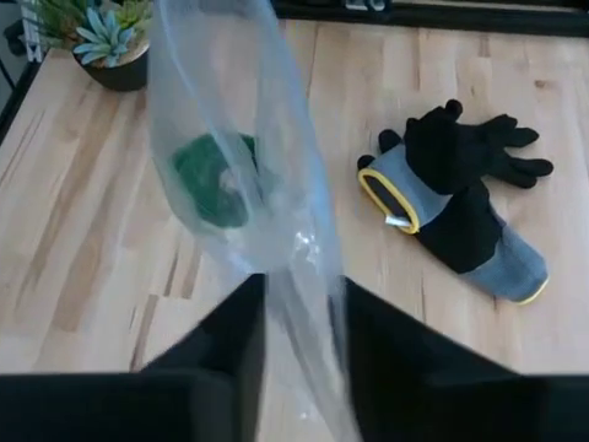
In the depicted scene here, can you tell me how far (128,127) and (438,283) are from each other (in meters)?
0.385

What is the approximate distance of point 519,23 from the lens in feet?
1.730

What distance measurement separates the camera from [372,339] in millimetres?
76

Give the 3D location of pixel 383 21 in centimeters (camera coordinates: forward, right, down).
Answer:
(53.6, 11.7, -26.4)

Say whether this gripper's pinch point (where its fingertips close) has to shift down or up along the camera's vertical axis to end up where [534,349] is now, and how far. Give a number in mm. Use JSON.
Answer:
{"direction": "down", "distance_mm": 96}

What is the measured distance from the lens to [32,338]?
0.358 meters

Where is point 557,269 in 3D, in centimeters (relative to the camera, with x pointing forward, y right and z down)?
(40.2, 25.3, 4.7)

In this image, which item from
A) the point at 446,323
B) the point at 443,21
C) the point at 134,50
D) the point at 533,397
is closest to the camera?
the point at 533,397

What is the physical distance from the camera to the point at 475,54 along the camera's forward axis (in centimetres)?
51.9

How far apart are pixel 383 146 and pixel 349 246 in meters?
0.120

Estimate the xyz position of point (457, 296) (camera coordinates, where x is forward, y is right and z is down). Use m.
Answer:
(0.388, 0.153, 0.072)

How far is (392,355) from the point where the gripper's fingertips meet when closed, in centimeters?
4.4

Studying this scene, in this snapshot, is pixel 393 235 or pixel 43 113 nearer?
pixel 393 235

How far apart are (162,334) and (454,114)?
37.2 centimetres

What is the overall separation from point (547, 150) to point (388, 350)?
48.1 centimetres

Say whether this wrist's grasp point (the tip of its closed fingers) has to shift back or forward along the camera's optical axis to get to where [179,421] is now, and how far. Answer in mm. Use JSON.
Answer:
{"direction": "back", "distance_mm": 74}

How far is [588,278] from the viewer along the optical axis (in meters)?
0.398

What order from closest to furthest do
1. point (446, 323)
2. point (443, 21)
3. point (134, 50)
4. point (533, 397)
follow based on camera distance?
point (533, 397)
point (446, 323)
point (134, 50)
point (443, 21)

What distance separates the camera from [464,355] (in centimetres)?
6.6

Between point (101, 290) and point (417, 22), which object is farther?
point (417, 22)

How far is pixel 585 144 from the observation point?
0.463 m

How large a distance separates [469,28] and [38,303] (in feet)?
1.991

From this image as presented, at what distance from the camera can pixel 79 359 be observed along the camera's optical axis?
352 mm

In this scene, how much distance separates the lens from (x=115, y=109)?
0.472 metres

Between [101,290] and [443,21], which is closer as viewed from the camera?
[101,290]

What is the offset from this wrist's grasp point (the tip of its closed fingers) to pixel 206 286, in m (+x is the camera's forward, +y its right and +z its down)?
(0.275, -0.088, 0.045)
